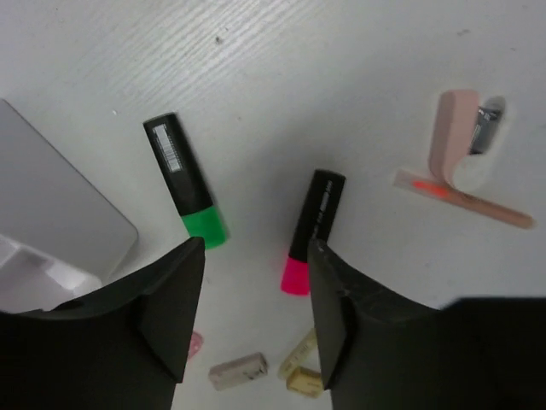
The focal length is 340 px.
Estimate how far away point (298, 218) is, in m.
0.268
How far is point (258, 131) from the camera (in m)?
0.244
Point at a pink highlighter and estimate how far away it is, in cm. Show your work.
Position in the image: (317, 215)
Opposite edges: (292, 294), (331, 172)
Apparent size = √((331 - 292)² + (294 - 172)²) = 128 px
Actual size ≈ 10.4 cm
Distance from the camera = focal length × actual size / apparent size = 340 × 10.4 / 128 = 27.6 cm
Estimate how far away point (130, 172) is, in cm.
25.6
